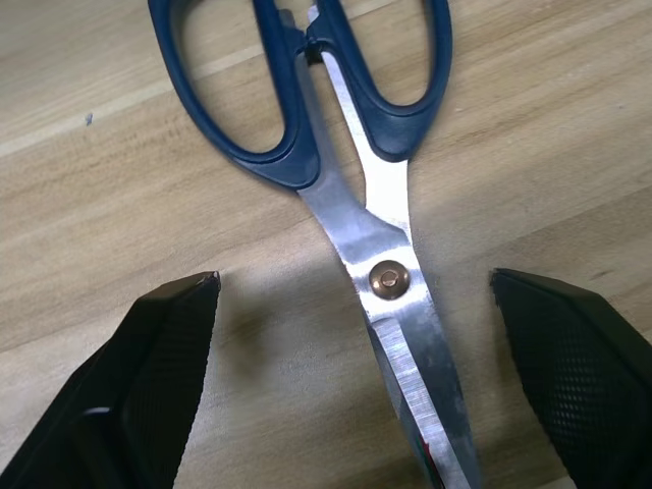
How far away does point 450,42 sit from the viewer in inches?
4.30

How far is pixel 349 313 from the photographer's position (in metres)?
0.106

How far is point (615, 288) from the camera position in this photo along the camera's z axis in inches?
4.03

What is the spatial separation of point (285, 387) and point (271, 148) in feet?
0.216

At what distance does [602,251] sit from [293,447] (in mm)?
95

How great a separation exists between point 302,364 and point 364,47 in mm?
91

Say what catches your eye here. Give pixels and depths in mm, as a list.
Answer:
- large scissors [346,153]: 111 mm

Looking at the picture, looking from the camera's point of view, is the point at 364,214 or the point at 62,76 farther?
the point at 62,76

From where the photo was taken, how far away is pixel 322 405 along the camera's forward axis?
10.3cm

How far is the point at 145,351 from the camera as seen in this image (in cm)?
6.6

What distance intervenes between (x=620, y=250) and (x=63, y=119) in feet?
0.539

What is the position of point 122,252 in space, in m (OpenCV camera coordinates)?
(-0.058, 0.001, 0.114)

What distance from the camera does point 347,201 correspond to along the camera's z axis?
105 mm

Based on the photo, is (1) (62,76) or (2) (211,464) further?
(1) (62,76)

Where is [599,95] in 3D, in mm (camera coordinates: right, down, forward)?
(76, -43, 110)

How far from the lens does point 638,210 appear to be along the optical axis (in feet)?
0.344

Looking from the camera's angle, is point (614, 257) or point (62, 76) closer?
point (614, 257)

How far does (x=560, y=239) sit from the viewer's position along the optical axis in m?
0.105
